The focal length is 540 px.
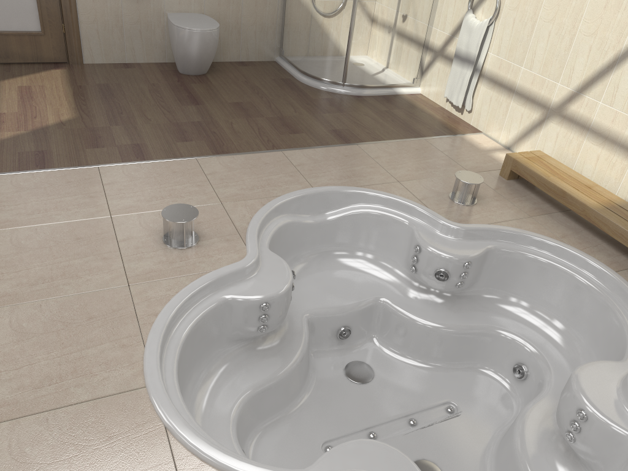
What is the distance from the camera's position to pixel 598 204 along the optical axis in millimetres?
2713

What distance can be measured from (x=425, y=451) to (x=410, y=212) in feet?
3.71

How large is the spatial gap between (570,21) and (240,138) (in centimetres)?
197

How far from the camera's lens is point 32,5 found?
374 cm

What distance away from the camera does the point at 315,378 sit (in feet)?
8.46

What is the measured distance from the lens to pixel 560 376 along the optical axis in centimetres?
243

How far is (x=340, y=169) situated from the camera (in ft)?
9.96

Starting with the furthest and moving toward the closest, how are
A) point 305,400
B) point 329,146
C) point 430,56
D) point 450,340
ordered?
point 430,56 > point 329,146 > point 450,340 > point 305,400

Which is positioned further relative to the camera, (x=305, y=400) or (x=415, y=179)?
(x=415, y=179)

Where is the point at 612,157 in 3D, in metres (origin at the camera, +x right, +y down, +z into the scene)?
(1.60, -0.42, 2.91)

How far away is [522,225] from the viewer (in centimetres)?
273

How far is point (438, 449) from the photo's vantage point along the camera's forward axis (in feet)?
7.63

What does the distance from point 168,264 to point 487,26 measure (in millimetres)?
2675

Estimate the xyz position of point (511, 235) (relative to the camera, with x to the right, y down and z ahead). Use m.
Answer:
(0.96, 0.00, 2.64)

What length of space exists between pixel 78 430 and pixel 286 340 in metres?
1.07

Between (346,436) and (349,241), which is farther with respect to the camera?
(349,241)

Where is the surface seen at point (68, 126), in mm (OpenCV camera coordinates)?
(-1405, -623, 3112)

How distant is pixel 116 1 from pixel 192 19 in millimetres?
550

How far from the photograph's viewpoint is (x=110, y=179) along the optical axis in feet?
8.72

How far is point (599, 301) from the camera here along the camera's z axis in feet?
7.93

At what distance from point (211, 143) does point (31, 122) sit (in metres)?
1.03

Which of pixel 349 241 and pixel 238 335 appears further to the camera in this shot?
pixel 349 241

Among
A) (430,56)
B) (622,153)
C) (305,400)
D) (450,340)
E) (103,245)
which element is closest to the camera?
(103,245)
